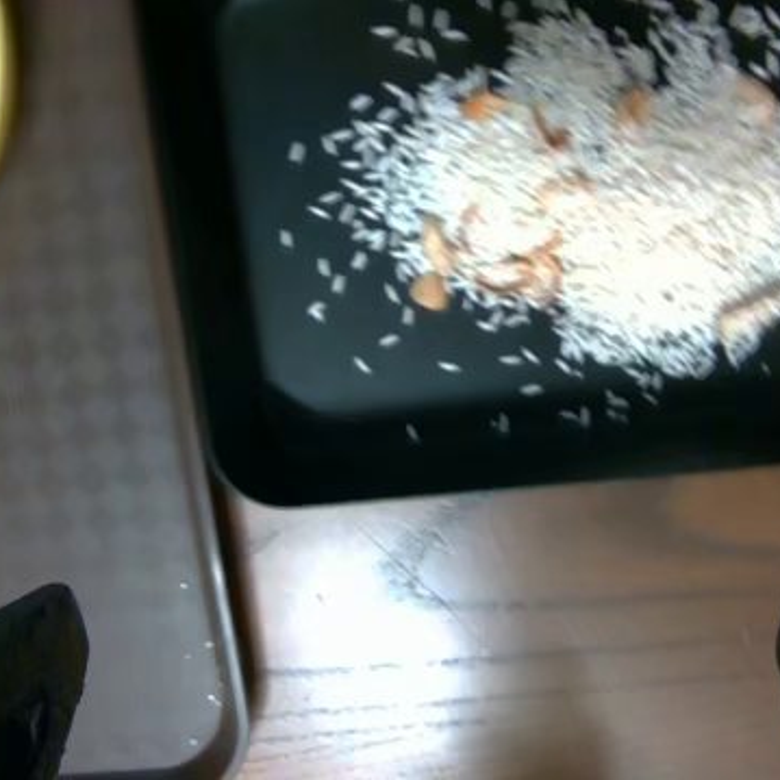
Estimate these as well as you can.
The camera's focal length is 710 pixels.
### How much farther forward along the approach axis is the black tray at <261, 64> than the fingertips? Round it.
0.20 metres.

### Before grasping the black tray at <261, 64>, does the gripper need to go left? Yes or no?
Yes.

